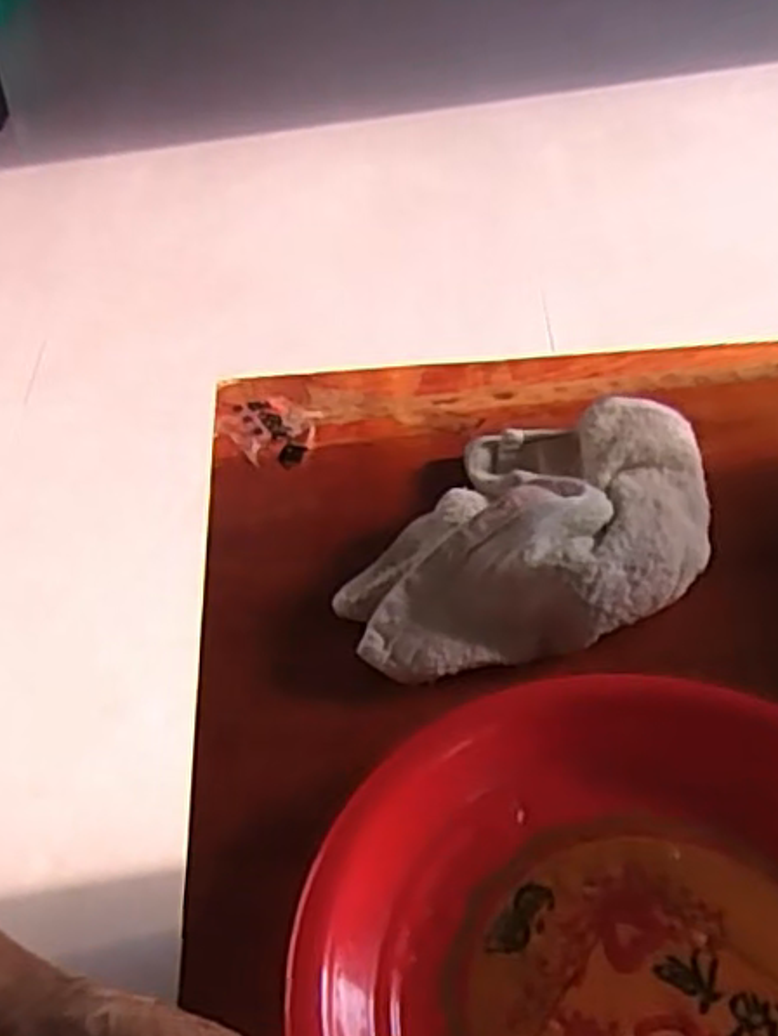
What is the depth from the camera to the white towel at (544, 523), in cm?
48.4
